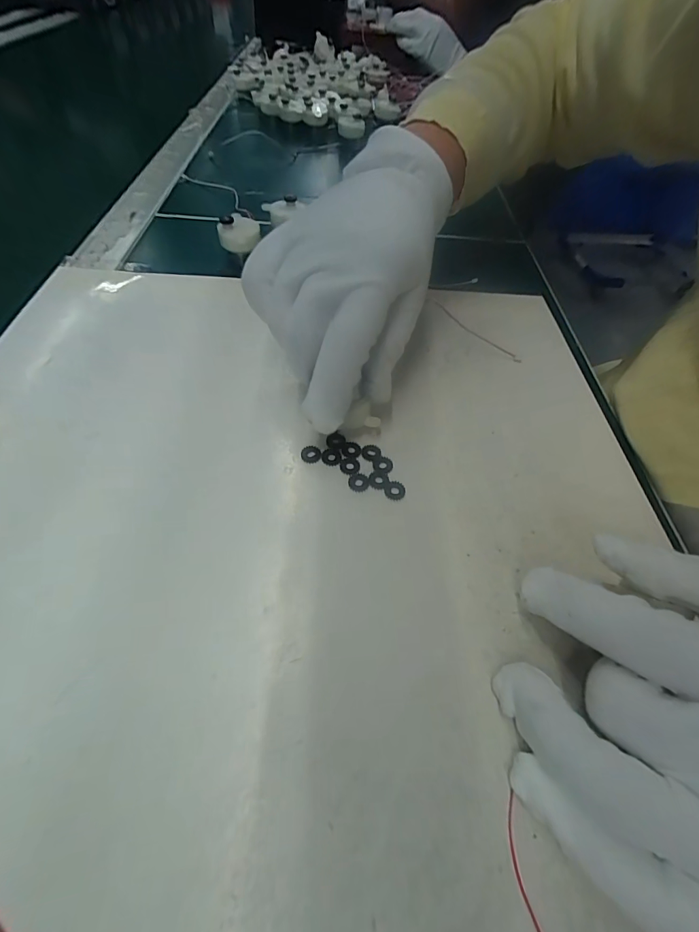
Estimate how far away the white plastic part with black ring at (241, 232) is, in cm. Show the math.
Opposite edges: (217, 234), (260, 234)
Real size ≈ 3.3 cm
Size in pixels = 260 - 217 = 43 px
Focal length ≈ 400 px
Distance = focal length * real size / size in pixels = 400 * 3.3 / 43 = 30.7 cm
